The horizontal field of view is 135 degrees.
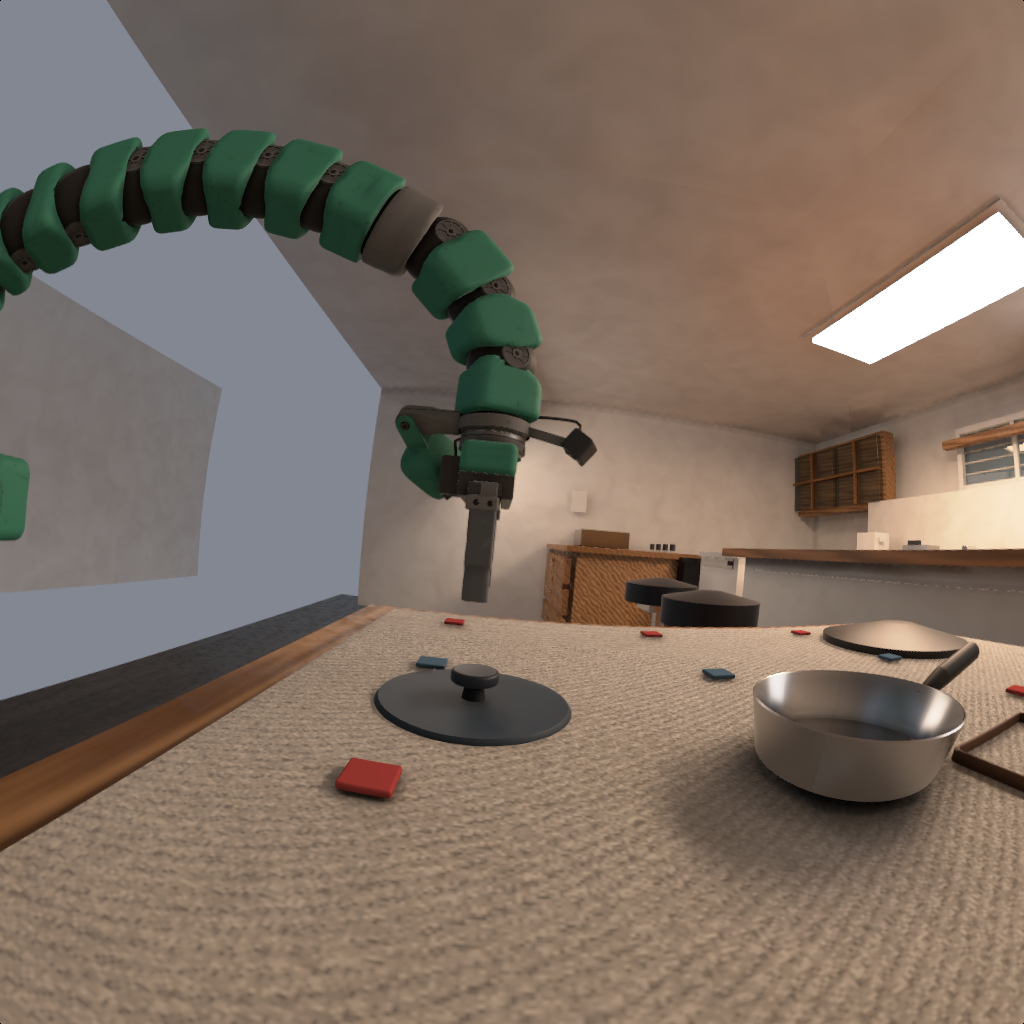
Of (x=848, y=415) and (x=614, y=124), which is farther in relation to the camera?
(x=848, y=415)

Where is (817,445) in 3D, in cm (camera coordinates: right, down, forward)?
(446.9, -97.3, 524.4)

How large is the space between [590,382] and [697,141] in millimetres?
3174

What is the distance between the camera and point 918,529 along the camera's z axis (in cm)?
296.6

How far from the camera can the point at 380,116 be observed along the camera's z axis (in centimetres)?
127.6

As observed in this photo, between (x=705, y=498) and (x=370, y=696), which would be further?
(x=705, y=498)

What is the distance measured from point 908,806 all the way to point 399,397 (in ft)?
18.052

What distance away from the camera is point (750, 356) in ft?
10.596

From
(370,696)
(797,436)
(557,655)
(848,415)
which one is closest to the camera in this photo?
(370,696)

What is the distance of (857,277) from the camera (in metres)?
1.806

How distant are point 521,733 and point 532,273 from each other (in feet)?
9.327

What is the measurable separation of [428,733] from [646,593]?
1729 millimetres

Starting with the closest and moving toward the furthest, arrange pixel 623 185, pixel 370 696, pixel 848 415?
pixel 370 696 → pixel 623 185 → pixel 848 415

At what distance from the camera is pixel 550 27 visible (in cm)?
82.8

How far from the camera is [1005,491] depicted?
1.901 metres

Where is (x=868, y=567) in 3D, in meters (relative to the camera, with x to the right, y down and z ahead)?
(1.464, 0.228, 1.362)

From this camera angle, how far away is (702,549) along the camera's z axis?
16.857 feet

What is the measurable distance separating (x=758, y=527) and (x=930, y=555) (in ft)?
15.269

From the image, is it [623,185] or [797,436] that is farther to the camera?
[797,436]

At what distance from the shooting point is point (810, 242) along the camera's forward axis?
1.686 metres

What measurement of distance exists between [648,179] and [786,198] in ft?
2.329

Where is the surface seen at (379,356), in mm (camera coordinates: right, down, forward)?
(-1354, -1589, 4123)

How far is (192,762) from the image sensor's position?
0.632 ft
